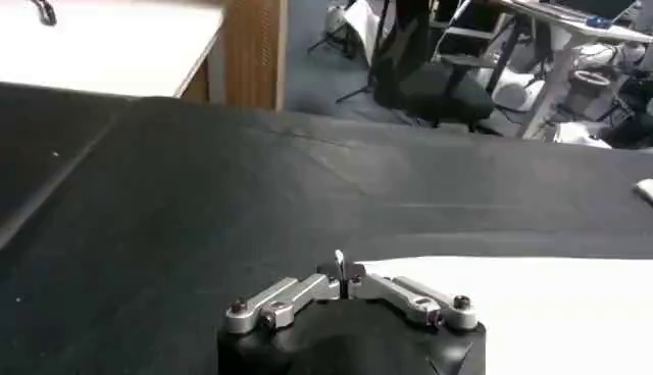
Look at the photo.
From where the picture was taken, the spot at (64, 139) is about 29 centimetres away.
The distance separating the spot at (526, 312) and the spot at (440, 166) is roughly 16 centimetres.
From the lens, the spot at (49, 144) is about 29 centimetres away.
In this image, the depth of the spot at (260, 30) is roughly 80 centimetres.
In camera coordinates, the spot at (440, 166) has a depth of 35 centimetres.
